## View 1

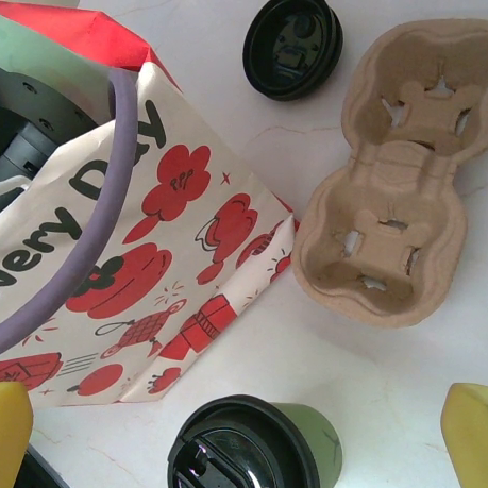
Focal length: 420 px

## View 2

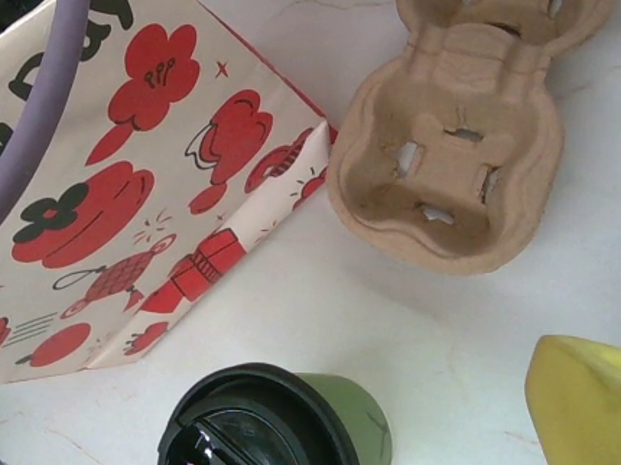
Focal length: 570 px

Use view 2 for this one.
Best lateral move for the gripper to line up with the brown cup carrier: right.
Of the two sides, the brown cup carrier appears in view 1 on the right.
